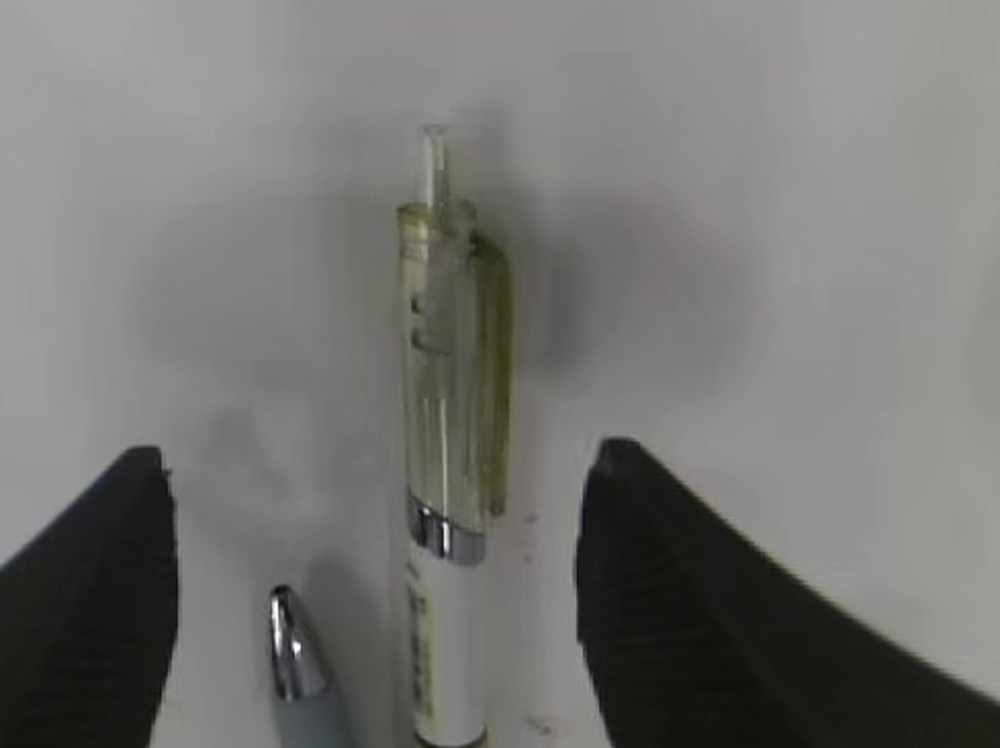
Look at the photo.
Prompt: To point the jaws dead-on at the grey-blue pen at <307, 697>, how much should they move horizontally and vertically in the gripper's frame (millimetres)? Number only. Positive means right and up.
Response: [-10, -51]

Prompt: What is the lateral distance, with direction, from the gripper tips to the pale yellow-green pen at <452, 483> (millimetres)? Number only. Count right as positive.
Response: +12

